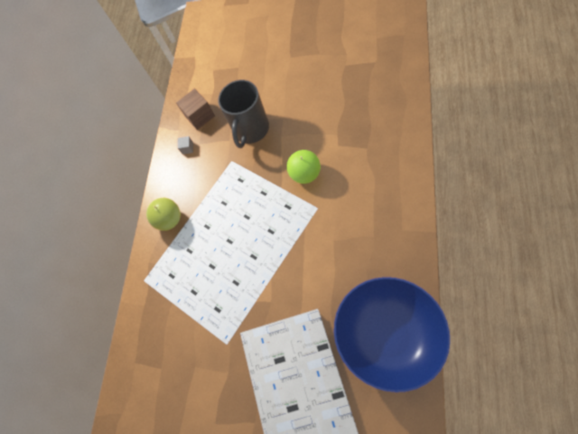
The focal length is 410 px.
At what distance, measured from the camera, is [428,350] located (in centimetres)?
63.9

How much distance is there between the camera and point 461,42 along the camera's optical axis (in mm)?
1863

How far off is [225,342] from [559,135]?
1.57m

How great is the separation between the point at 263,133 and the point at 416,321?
0.46m

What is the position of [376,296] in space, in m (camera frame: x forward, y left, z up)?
(0.679, -0.142, -0.130)

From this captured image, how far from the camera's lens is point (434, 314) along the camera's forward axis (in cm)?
63.9

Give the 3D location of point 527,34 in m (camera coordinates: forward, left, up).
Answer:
(1.823, -1.020, 0.781)

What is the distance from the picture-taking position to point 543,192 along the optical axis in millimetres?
1572

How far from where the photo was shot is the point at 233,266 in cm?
75.5

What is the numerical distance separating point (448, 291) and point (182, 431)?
1.12m

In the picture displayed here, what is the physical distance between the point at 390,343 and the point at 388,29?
651 millimetres

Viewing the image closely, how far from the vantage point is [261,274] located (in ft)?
2.43

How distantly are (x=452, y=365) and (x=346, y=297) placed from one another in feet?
3.14

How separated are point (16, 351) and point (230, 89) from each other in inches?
27.78

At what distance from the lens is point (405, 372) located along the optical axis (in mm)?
635

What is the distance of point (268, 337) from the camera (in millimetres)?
683

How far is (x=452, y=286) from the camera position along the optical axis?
149.9 cm

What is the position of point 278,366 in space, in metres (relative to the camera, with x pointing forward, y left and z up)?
(0.664, 0.018, -0.244)
